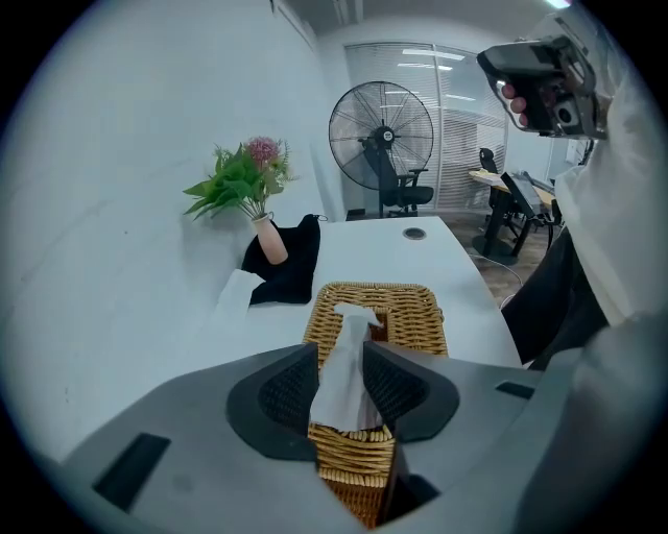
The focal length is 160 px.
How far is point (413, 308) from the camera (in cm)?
14.6
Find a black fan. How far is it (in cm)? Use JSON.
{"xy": [381, 130], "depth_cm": 85.5}
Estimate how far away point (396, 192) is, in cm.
152.9
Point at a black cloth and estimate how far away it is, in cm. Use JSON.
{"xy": [288, 283], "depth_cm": 31.8}
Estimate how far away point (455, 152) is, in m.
1.495
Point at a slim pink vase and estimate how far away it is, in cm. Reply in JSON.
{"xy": [269, 240], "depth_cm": 37.2}
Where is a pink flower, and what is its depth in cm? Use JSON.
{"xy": [263, 149], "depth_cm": 27.1}
